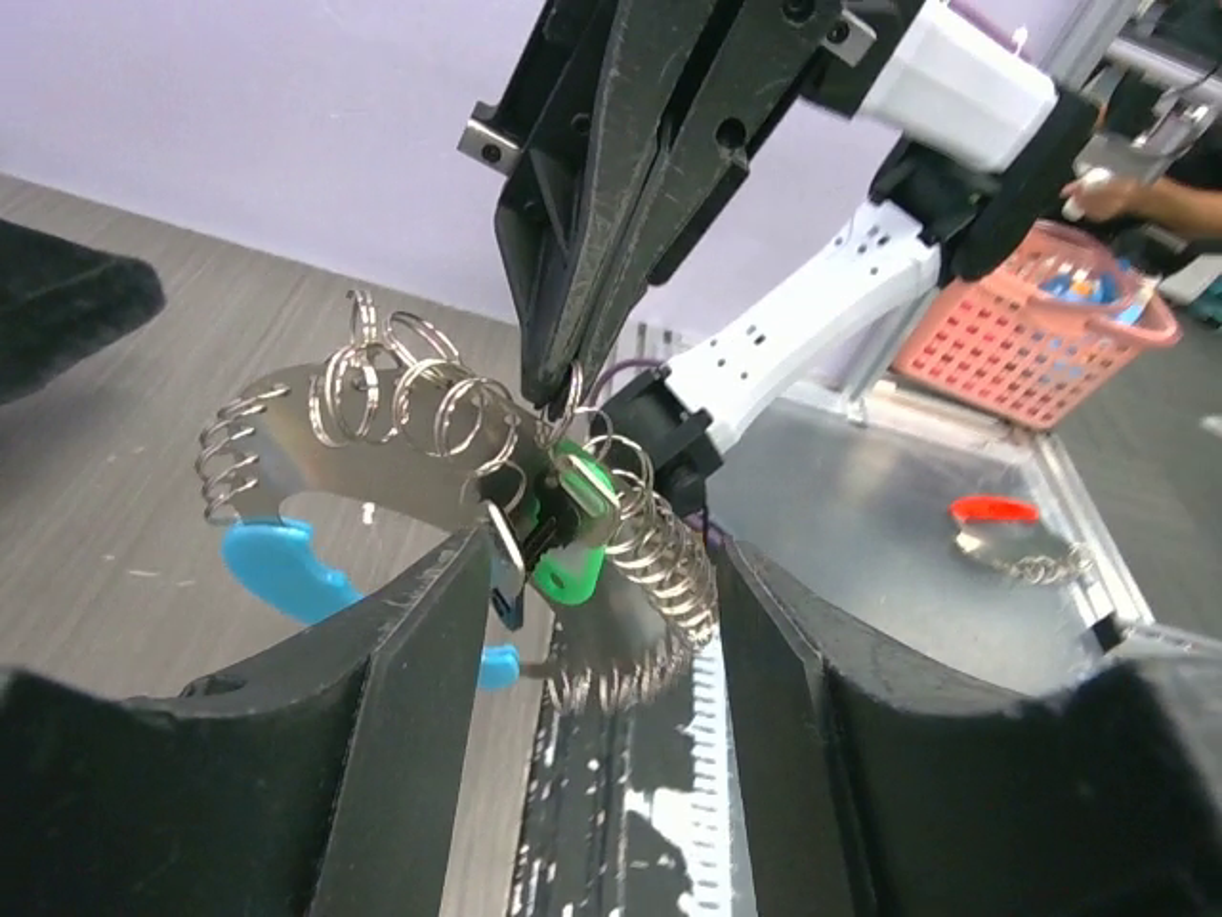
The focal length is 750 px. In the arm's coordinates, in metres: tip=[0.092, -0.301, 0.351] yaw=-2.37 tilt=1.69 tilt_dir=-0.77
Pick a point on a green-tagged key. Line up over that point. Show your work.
Green-tagged key: pixel (573, 530)
Where the gripper would land: below the picture
Gap right in the picture ≈ 0.000 m
Gap up in the picture ≈ 0.029 m
Picture right, in the arm's axes = (cos(yaw), sin(yaw)) = (cos(-2.37), sin(-2.37)) = (-0.717, -0.697)
Picture up, in the arm's axes = (-sin(yaw), cos(yaw)) = (0.697, -0.717)
Move = gap right * picture right + gap up * picture up = 0.000 * (-0.717, -0.697) + 0.029 * (0.697, -0.717) = (0.020, -0.021) m
New position = tip + move = (0.092, -0.301) + (0.020, -0.021) = (0.112, -0.322) m
Length of the move = sqrt(0.020^2 + (-0.021)^2) = 0.029 m
Lined up before moving (within 0.02 m)? 0.029 >= 0.02, so no
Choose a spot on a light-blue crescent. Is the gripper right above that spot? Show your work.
Light-blue crescent: pixel (287, 566)
Where the gripper would land: below the picture
Gap right in the picture ≈ -0.073 m
Gap up in the picture ≈ 0.036 m
Picture right, in the arm's axes = (cos(yaw), sin(yaw)) = (cos(-2.37), sin(-2.37)) = (-0.717, -0.697)
Picture up, in the arm's axes = (-sin(yaw), cos(yaw)) = (0.697, -0.717)
Move = gap right * picture right + gap up * picture up = -0.073 * (-0.717, -0.697) + 0.036 * (0.697, -0.717) = (0.077, 0.025) m
New position = tip + move = (0.092, -0.301) + (0.077, 0.025) = (0.169, -0.276) m
Length of the move = sqrt(0.077^2 + 0.025^2) = 0.081 m
Lined up (within 0.02 m)? 0.081 >= 0.02, so no
